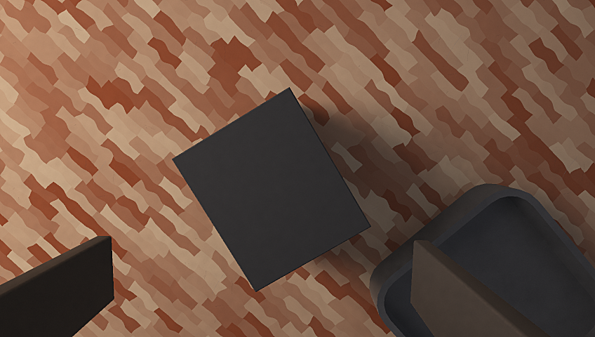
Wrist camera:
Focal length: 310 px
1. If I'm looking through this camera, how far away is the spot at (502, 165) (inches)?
11.3 in.
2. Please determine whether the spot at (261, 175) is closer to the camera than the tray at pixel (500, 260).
Yep.
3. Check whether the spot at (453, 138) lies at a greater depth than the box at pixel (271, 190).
Yep.
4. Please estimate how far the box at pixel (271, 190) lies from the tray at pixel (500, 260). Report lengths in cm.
24.0 cm.
